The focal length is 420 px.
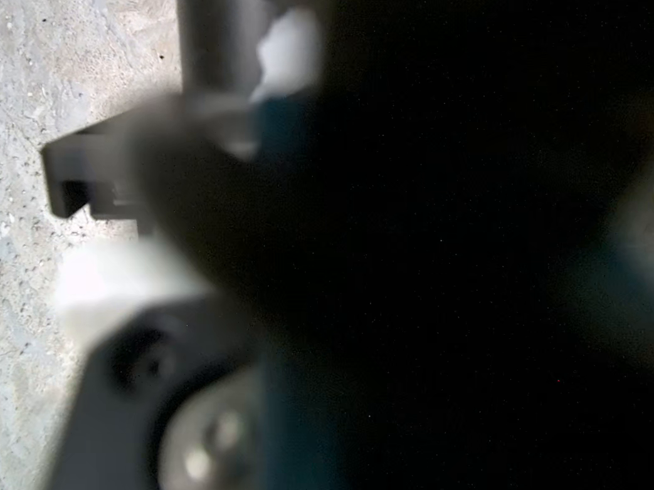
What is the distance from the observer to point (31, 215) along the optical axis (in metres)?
0.177

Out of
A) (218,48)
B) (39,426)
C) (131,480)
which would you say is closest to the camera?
(131,480)

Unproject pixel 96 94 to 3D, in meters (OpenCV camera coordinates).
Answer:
(-0.101, -0.061, 0.177)

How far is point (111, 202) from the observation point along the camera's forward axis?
91mm

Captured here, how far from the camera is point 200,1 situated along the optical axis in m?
0.084

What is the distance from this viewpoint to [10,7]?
0.579 feet

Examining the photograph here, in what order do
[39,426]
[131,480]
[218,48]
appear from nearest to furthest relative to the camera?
1. [131,480]
2. [218,48]
3. [39,426]

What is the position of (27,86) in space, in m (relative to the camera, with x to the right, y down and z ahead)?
(-0.131, -0.065, 0.176)

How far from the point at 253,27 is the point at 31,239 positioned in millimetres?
151

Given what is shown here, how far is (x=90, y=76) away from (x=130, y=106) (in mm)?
22

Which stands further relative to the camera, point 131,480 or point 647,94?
point 647,94

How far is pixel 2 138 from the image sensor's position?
0.578 feet

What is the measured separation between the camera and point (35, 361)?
17.6 cm

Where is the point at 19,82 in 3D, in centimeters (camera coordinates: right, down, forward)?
(-13.5, -6.7, 17.6)

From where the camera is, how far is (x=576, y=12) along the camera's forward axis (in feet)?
0.595

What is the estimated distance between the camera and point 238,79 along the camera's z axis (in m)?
0.086

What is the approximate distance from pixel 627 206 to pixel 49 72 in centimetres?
25.6

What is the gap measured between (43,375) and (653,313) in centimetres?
25.5

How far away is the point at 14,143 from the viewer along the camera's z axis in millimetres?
176

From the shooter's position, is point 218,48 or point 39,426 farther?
point 39,426

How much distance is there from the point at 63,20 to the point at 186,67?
0.438ft

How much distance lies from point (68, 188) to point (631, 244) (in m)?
0.207
